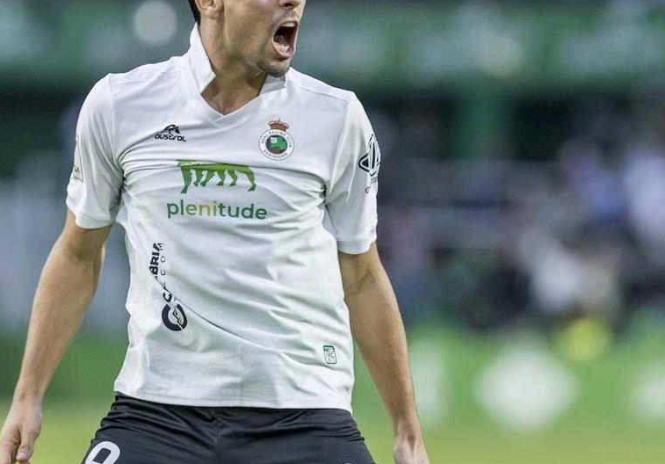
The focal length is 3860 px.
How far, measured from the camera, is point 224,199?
9.58m

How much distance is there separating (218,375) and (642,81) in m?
36.0

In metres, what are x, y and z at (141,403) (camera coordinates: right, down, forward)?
(-0.48, 0.43, 9.66)

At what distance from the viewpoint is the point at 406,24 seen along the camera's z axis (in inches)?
1808

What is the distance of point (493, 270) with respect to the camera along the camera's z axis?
4090cm

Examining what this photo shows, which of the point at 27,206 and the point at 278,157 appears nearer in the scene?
the point at 278,157

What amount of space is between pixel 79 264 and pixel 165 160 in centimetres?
49

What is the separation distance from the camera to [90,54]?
150 ft

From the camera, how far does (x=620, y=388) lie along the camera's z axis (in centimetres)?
3852

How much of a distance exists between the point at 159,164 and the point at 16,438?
0.78m

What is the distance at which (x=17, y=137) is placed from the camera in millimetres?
49052

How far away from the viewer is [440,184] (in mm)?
43523

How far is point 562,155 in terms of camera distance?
4629 cm

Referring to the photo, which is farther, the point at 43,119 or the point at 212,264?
the point at 43,119

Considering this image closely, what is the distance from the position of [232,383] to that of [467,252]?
106 feet

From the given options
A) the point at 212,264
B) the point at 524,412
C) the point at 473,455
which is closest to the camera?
the point at 212,264

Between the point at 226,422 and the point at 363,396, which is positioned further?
the point at 363,396

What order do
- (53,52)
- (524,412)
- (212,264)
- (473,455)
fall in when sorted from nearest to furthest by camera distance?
(212,264) < (473,455) < (524,412) < (53,52)

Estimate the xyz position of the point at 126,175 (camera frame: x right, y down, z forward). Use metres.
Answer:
(-0.52, -0.14, 9.82)

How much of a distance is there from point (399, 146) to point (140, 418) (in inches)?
1494

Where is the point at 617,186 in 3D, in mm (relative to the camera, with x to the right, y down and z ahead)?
(3135, -498, 42448)

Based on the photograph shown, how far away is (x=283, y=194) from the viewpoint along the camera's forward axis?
31.5 feet

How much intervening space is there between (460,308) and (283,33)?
103 ft
